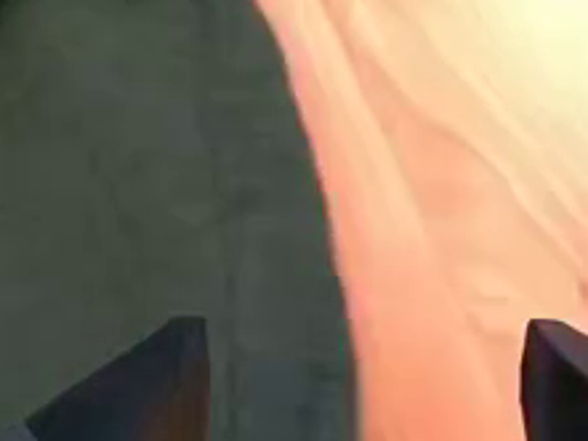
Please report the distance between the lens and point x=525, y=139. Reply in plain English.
About 6.0 inches.
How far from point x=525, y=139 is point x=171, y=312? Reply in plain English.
Looks like 2.7 inches.
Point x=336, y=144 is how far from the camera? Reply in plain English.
5.9 inches or so.
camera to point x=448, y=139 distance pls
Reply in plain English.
The depth is 6.0 inches.
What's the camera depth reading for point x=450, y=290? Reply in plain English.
That's 5.7 inches.
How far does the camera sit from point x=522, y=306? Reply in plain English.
It's roughly 5.7 inches from the lens.
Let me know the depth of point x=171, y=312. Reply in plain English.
About 5.5 inches from the camera.
